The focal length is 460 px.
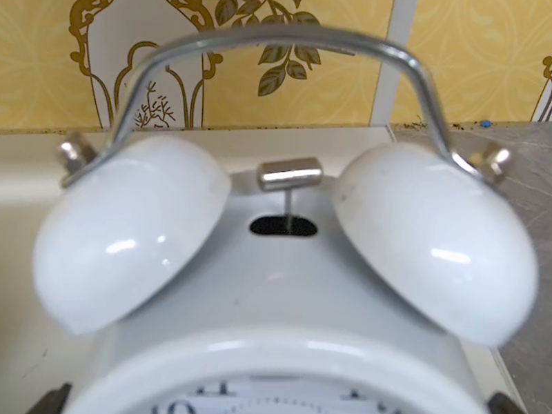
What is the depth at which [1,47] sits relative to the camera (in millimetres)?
474

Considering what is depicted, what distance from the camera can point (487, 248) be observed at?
0.074m

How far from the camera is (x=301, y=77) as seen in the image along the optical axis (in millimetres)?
537

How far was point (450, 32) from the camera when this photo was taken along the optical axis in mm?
521

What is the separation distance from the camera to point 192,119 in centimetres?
55.7

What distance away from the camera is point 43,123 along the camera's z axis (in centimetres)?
53.7

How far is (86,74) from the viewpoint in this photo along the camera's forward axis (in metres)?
0.504
